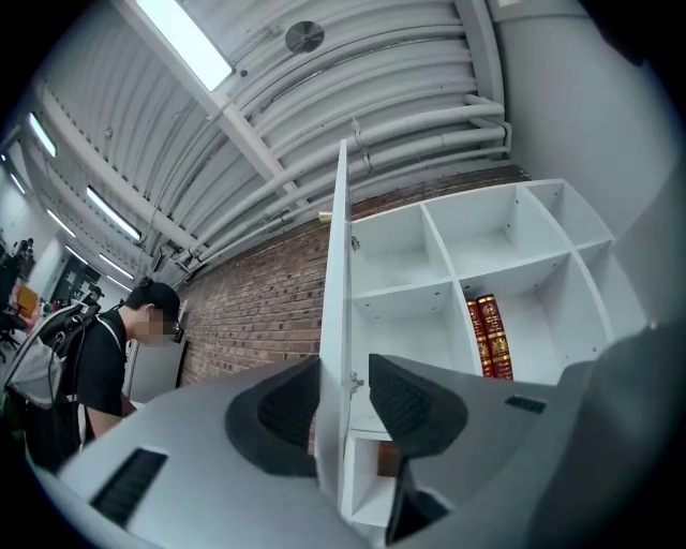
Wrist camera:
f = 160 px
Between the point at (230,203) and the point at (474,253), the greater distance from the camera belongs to the point at (230,203).
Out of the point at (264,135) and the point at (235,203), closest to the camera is the point at (264,135).
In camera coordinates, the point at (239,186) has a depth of 1.41 m.
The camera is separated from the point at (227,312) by 1.27 m.
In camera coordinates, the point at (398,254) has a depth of 0.71 m.
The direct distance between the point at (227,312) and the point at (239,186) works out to 1.29 m.
